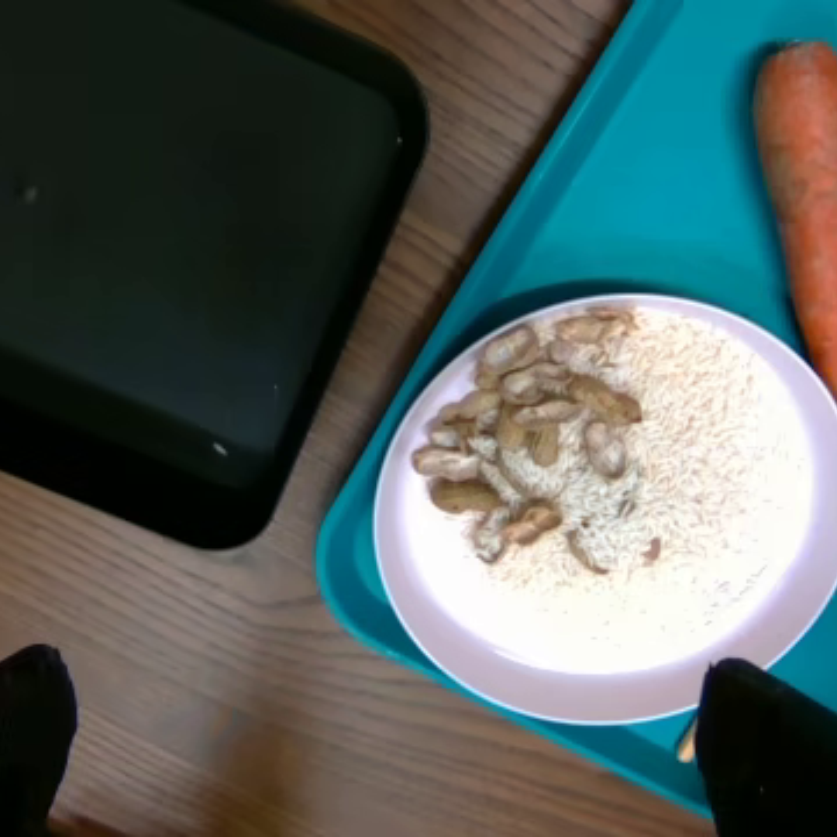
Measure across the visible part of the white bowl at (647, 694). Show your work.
True size: about 18.3 cm
Opposite edges: (403, 623), (826, 392)
Size in the image = sqrt((826 - 403)^2 + (623 - 392)^2) = 482 px
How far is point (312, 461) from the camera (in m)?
0.317
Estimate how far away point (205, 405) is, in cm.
30.8
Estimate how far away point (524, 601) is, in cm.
32.2
